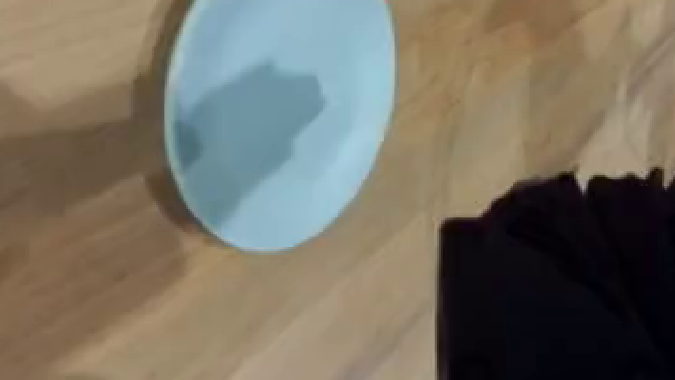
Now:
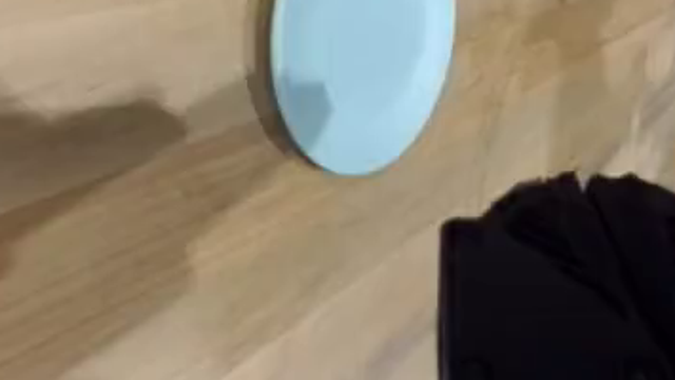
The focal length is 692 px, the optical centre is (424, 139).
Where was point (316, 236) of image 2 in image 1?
[245, 281]
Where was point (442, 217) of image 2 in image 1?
[399, 230]
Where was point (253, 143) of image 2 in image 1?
[153, 200]
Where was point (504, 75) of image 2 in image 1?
[463, 69]
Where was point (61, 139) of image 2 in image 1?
out of view
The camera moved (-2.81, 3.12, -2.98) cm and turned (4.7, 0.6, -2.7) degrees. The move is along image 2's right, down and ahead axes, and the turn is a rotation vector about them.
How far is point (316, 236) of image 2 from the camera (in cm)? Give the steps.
Match in image 1: (245, 281)
Lens distortion: small
Corrected for the turn = (245, 281) rotated by (-4.7, -0.6, 2.7) degrees = (226, 333)
Shift in y = 333 - 236 = 97 px
Pixels from centre = 333 - 139 = 194 px
Depth = (focal length · move down - pixels from centre · move ahead) / shift = (692 · 3.12 - 194 · (-2.98)) / 97 = (2159.04 - (-578.12)) / 97 = 2737.16 / 97 = 28.2 cm
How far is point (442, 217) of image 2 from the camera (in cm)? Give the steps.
Match in image 1: (399, 230)
Lens distortion: small
Corrected for the turn = (399, 230) rotated by (-4.7, -0.6, 2.7) degrees = (386, 287)
Shift in y = 287 - 217 = 70 px
Pixels from centre = 287 - 139 = 148 px
Depth = (focal length · move down - pixels from centre · move ahead) / shift = (692 · 3.12 - 148 · (-2.98)) / 70 = (2159.04 - (-441.04)) / 70 = 2600.08 / 70 = 37.1 cm
